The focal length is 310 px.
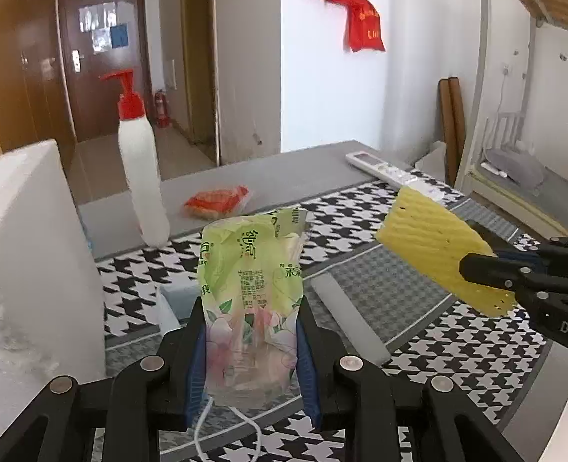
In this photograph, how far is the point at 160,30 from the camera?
2.808 metres

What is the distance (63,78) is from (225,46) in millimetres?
2330

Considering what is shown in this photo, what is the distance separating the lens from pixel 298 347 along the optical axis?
99 millimetres

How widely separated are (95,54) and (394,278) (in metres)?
3.749

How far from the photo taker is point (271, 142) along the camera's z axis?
1.521m

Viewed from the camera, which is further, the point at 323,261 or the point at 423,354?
the point at 323,261

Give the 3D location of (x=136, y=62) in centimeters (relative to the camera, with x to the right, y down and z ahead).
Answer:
(-166.8, -197.2, 289.2)

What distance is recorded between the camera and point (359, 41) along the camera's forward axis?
4.169 ft

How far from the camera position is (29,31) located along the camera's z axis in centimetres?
117.1

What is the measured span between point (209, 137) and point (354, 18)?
74.08 inches

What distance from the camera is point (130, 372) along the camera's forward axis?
0.070 m

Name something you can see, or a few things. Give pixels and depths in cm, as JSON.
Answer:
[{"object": "green packet", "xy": [250, 277], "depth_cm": 11.6}]

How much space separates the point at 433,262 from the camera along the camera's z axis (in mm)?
185

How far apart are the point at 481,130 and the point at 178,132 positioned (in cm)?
288.0

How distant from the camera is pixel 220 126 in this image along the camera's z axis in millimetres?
2054

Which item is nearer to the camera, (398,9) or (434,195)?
(434,195)

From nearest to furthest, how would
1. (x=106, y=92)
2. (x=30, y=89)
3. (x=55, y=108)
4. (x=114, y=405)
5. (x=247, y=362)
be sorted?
(x=114, y=405) → (x=247, y=362) → (x=30, y=89) → (x=55, y=108) → (x=106, y=92)

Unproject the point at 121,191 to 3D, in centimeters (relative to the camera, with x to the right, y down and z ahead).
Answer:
(-116.9, -28.7, 198.7)
